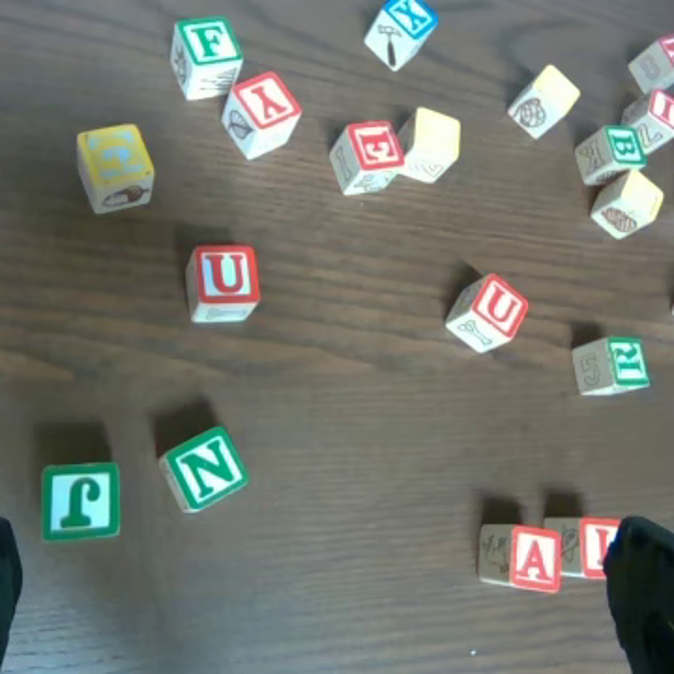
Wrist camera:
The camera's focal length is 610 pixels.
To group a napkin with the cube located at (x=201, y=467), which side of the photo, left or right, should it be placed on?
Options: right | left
left

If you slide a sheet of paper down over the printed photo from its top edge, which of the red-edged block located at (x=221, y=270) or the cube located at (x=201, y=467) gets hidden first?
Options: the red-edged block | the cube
the red-edged block

